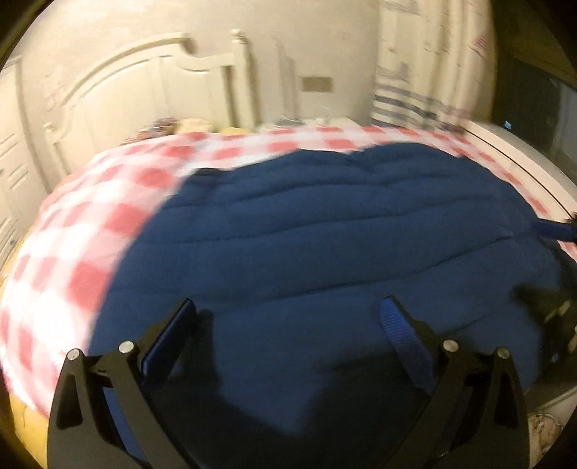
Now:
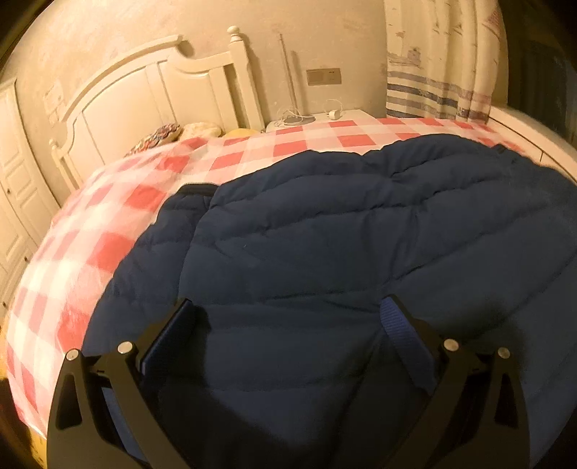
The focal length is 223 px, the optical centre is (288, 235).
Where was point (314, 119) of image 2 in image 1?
[304, 124]
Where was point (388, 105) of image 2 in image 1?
[373, 115]
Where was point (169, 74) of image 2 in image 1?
[170, 69]
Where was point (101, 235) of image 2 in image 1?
[112, 209]
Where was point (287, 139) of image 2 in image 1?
[281, 138]
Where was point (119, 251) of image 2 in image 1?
[130, 220]
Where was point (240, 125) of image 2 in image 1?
[232, 125]
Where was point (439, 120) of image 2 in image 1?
[417, 131]
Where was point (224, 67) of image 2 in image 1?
[224, 67]
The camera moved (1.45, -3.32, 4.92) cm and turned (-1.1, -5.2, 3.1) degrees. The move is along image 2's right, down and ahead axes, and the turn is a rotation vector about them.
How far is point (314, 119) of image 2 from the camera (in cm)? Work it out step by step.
In image 1: (304, 124)
Lens distortion: too large to triangulate
Estimated depth ≈ 94.3 cm
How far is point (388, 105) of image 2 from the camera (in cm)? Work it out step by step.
In image 1: (373, 115)
Lens distortion: too large to triangulate
Estimated depth ≈ 79.1 cm
